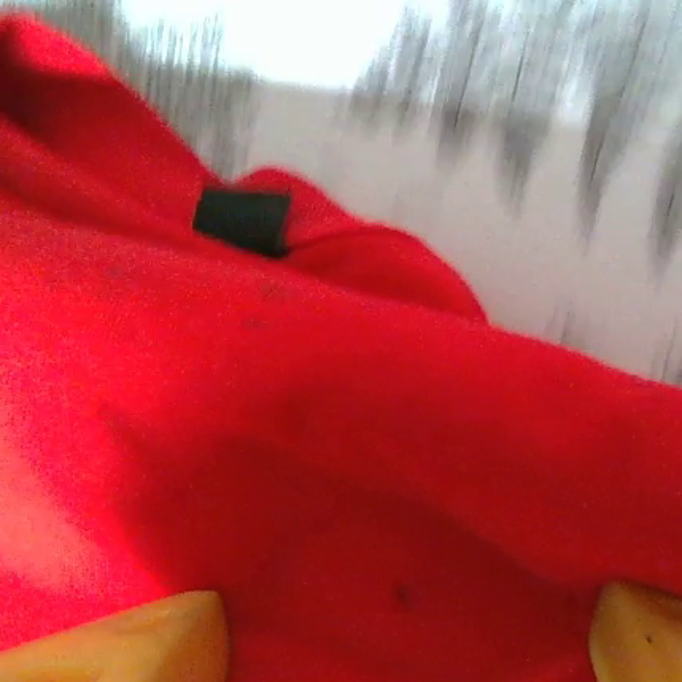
Q1. Determine if the end effector, advanced 2 centimetres along its pointing direction, would still be short of the red cloth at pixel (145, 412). (yes/no)
A1. No

Q2. Does the red cloth appear on the left or right relative to the tool tip?
A2. left

